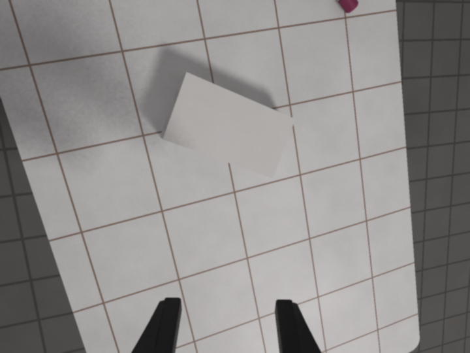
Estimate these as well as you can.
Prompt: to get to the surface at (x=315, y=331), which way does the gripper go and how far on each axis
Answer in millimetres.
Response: right by 60 mm, then down by 108 mm, then forward by 64 mm

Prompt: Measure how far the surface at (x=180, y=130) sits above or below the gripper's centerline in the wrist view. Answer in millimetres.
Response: up by 44 mm

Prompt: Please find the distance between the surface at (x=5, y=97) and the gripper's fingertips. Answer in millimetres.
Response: 146 mm

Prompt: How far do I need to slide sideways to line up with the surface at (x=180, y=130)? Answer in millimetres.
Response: left by 25 mm

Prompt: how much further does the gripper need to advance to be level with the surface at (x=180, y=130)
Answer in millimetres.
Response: 72 mm

